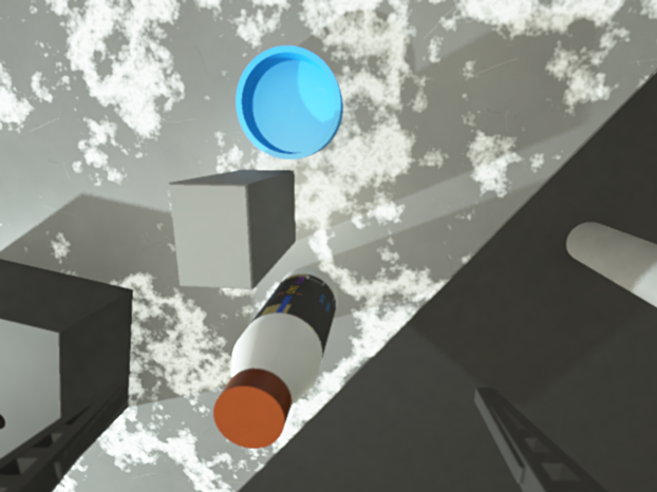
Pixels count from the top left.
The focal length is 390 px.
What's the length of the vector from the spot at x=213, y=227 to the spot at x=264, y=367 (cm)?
7 centimeters

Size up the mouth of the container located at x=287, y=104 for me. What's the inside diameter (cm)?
6 centimeters

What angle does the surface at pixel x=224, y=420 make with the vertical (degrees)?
90°

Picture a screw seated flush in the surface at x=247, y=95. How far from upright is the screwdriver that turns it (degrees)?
88°

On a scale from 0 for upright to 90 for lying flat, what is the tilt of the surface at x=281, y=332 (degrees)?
19°

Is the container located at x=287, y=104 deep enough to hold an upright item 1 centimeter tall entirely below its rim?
Yes

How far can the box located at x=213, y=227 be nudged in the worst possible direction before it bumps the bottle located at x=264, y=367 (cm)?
2 centimeters

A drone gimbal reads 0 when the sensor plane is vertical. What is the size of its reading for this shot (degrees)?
73°

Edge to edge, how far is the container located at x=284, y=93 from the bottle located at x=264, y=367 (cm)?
8 centimeters

